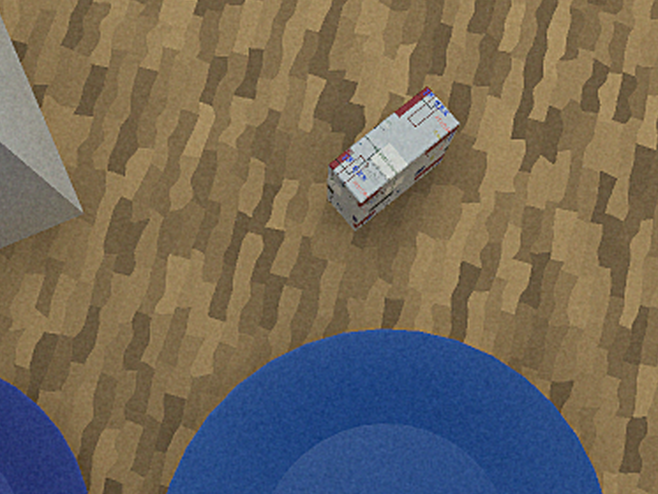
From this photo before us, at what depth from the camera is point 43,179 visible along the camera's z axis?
510 mm

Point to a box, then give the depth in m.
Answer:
(390, 157), 0.520 m

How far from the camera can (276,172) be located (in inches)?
23.71

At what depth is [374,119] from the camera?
0.609m

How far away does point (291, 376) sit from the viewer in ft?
1.846

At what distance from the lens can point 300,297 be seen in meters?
0.588
